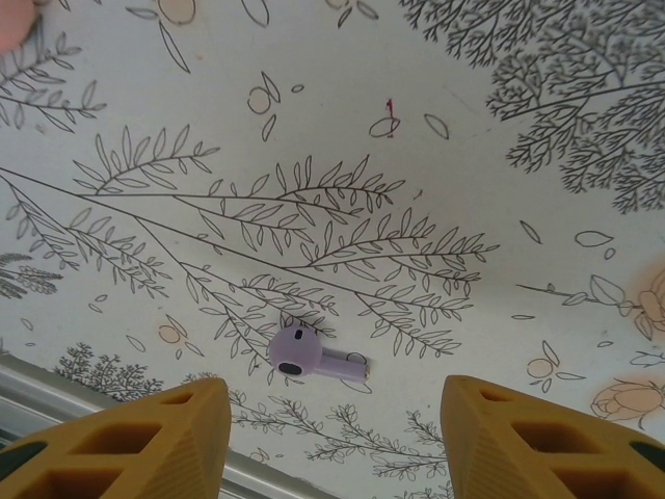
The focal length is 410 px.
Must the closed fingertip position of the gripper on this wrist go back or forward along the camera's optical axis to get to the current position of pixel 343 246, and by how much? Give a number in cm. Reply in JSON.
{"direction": "forward", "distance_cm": 1.9}

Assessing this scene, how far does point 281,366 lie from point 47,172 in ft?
0.280

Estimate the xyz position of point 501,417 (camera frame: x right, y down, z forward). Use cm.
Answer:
(2.9, 3.0, 7.1)

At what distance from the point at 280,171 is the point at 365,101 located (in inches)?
1.08

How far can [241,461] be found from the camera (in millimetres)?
162

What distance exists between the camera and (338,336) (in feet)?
0.418

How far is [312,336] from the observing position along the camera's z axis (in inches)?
4.85

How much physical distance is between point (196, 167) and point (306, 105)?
34 mm

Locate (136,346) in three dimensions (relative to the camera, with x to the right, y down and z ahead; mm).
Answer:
(-68, 34, 141)

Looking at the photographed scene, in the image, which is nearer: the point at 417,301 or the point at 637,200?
the point at 637,200

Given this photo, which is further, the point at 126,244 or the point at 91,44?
the point at 126,244

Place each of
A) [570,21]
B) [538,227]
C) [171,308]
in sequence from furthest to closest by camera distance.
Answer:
[171,308] → [538,227] → [570,21]

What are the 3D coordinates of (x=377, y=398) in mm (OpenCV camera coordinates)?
(15, 51, 138)

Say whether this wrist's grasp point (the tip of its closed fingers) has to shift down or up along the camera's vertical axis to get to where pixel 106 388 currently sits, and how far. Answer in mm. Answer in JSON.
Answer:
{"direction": "down", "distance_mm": 19}

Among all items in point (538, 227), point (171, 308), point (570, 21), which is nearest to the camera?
point (570, 21)

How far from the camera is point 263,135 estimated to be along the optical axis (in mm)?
101

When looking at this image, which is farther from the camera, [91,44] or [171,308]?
[171,308]

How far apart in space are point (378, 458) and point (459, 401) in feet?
0.280

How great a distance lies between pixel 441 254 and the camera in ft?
0.361

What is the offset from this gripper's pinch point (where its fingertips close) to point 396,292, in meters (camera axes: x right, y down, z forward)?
(0.017, -0.022, 0.024)

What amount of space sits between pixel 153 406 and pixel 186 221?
5.5 centimetres

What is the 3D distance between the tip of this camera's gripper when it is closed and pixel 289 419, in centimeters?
6.4

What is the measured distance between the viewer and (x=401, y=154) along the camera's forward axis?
99 mm

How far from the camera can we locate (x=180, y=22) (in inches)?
3.61

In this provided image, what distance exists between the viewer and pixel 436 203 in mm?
104

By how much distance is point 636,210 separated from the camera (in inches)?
3.85

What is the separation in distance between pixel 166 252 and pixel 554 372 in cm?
12.2
